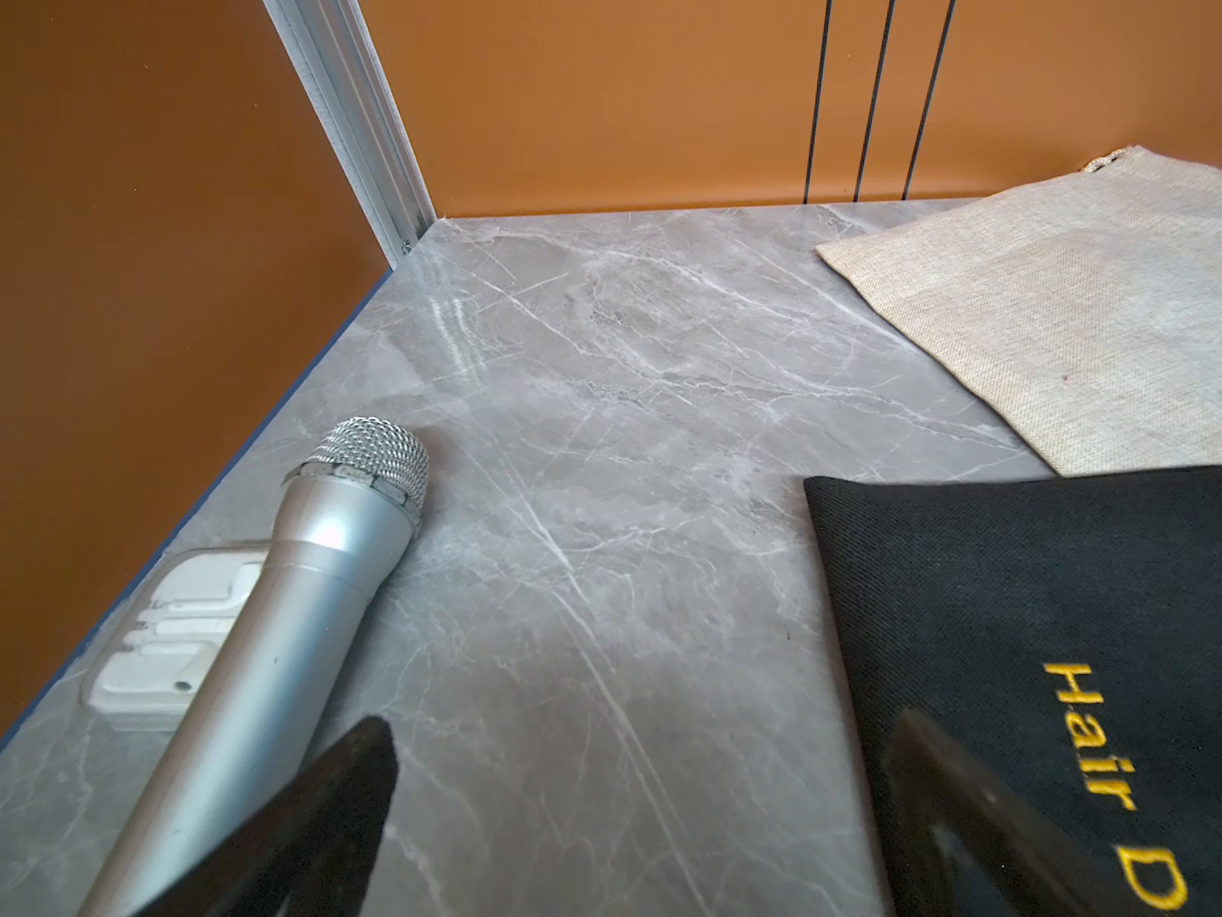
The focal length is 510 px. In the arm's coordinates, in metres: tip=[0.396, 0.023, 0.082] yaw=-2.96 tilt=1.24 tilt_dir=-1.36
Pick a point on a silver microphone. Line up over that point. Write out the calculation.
Silver microphone: pixel (300, 595)
Where the gripper would land: (665, 823)
Error right in the image ≈ -0.114 m
Error up in the image ≈ 0.054 m
Image right, in the arm's axes = (cos(yaw), sin(yaw)) = (cos(-2.96), sin(-2.96)) = (-0.984, -0.181)
Image up, in the arm's axes = (-sin(yaw), cos(yaw)) = (0.181, -0.984)
Move = error right · image right + error up · image up = -0.114 · (-0.984, -0.181) + 0.054 · (0.181, -0.984) = (0.122, -0.033) m
Target = tip + move = (0.396, 0.023) + (0.122, -0.033) = (0.518, -0.010) m
Length of the move = √(0.122² + (-0.033)²) = 0.126 m
Lined up before the move (within 0.02 m)? 0.126 ≥ 0.02, so no
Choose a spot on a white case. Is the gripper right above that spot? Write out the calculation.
White case: pixel (164, 634)
Where the gripper would land: (665, 823)
Error right in the image ≈ -0.178 m
Error up in the image ≈ 0.054 m
Image right, in the arm's axes = (cos(yaw), sin(yaw)) = (cos(-2.96), sin(-2.96)) = (-0.984, -0.181)
Image up, in the arm's axes = (-sin(yaw), cos(yaw)) = (0.181, -0.984)
Move = error right · image right + error up · image up = -0.178 · (-0.984, -0.181) + 0.054 · (0.181, -0.984) = (0.185, -0.021) m
Target = tip + move = (0.396, 0.023) + (0.185, -0.021) = (0.581, 0.002) m
Length of the move = √(0.185² + (-0.021)²) = 0.186 m
Lined up (within 0.02 m)? 0.186 ≥ 0.02, so no
